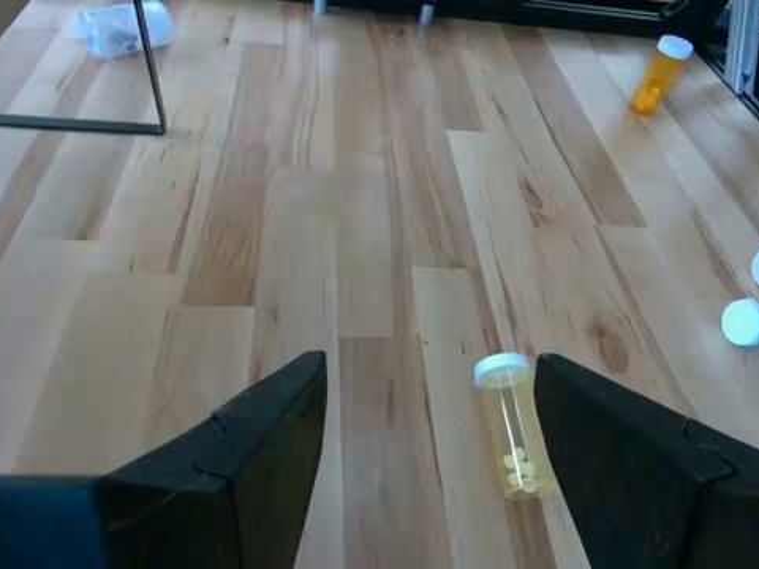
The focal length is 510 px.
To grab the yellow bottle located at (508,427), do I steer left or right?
Right
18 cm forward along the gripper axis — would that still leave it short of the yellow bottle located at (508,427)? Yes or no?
No
